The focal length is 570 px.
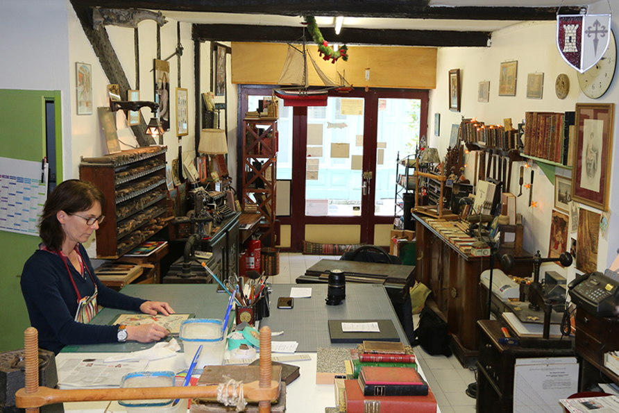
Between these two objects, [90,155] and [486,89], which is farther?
[486,89]

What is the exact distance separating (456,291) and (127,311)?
366cm

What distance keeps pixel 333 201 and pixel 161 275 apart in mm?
4382

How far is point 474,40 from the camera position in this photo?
689 centimetres

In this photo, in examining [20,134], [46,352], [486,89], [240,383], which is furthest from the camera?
[486,89]

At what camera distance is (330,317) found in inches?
126

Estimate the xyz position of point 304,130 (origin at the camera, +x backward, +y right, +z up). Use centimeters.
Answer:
(-919, -8, 122)

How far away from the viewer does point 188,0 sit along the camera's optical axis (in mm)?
4023

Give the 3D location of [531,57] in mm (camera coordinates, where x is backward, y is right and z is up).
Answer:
(-5602, 2195, 1466)

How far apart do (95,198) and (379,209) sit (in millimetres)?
7003

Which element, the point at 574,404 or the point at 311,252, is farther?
the point at 311,252

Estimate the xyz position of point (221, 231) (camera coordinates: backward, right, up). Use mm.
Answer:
(-6102, -944, -269)

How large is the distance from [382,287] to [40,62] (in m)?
2.77

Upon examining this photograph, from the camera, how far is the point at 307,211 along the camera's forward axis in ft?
30.8

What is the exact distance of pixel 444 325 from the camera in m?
5.68

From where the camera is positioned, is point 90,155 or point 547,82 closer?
point 90,155

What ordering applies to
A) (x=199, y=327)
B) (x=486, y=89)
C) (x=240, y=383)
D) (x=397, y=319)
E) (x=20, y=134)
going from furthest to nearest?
(x=486, y=89), (x=20, y=134), (x=397, y=319), (x=199, y=327), (x=240, y=383)

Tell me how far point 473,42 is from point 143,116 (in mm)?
4041

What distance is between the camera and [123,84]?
4.83 meters

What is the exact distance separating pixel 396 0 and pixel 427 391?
9.25 feet

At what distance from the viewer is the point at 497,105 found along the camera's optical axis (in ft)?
21.0

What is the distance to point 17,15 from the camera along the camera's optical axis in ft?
12.6

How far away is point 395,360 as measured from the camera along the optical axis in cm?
229
